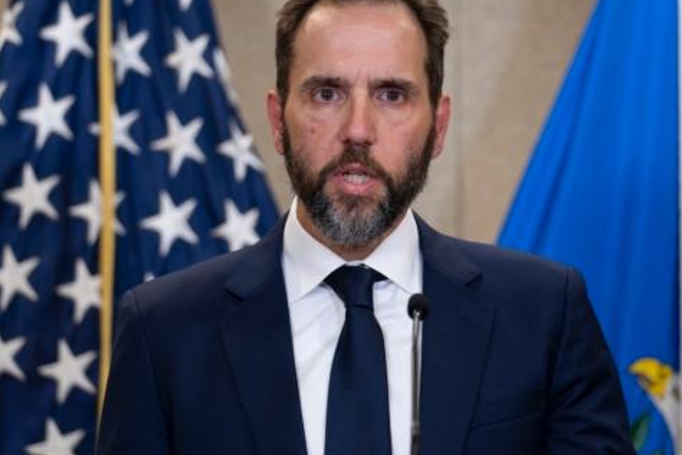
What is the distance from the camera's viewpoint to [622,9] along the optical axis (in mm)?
6107

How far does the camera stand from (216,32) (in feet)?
21.3

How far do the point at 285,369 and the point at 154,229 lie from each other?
2.62m

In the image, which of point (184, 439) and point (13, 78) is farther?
point (13, 78)

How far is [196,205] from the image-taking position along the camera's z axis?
6331 mm

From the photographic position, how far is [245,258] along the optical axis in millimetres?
4065

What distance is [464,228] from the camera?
7.37 meters

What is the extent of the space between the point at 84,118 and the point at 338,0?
2.42m

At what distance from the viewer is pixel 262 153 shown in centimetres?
731

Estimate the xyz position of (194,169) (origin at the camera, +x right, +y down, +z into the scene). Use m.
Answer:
(-0.37, -0.15, 6.33)

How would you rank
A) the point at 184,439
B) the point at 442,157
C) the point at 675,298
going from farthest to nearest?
the point at 442,157 → the point at 675,298 → the point at 184,439

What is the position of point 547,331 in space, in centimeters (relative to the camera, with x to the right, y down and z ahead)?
(32, 16, 387)

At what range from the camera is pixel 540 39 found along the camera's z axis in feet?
24.5

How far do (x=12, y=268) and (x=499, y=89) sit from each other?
1.95 meters

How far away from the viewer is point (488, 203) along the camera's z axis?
740 centimetres

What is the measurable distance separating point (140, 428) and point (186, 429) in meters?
0.07

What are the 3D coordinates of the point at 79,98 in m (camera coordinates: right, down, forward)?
(-0.66, -0.32, 6.27)

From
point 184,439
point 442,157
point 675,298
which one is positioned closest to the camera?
point 184,439

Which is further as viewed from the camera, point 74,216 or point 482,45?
point 482,45

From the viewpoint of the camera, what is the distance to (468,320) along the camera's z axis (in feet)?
12.6

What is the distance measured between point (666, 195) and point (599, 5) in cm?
60

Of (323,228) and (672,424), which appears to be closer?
(323,228)

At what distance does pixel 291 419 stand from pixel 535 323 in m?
0.49
